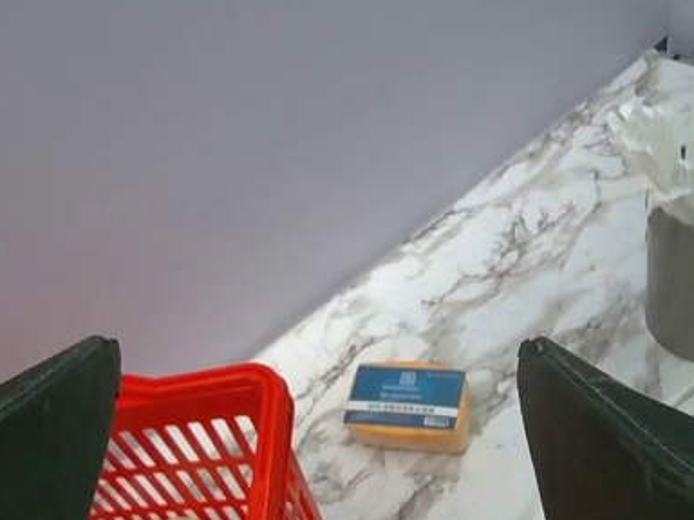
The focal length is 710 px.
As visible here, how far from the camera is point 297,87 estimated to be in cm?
63.6

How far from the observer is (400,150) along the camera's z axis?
2.433 feet

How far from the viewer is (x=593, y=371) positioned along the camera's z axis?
0.121 meters

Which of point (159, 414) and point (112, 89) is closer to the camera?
point (159, 414)

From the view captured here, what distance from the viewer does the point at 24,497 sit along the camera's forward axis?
0.345 ft

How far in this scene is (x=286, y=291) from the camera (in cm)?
73.9

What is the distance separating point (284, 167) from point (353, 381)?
21.0 centimetres

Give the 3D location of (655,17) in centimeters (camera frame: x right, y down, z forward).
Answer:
(39.0, -30.7, 89.1)

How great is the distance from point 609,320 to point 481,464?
0.183 m

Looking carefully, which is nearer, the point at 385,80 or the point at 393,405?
the point at 393,405

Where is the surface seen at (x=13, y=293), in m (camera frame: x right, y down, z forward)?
(-0.269, 0.027, 0.568)

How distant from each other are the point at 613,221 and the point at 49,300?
0.546m

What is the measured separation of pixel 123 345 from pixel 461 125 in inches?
16.56

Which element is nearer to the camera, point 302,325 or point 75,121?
point 75,121

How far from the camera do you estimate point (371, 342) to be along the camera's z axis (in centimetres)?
71.5

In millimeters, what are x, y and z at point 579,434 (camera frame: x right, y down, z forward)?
(37, 28, 112)

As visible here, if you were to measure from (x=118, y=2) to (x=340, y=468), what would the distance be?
42.2cm

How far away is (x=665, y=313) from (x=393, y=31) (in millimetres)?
352

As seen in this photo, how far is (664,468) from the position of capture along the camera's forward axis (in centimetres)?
8.2

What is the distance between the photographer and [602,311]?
2.155ft

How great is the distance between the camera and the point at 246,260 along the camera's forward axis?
2.266 feet

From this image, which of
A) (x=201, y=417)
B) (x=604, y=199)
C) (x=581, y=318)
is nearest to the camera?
(x=201, y=417)

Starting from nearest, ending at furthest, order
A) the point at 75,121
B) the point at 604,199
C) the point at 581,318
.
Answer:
the point at 75,121 < the point at 581,318 < the point at 604,199
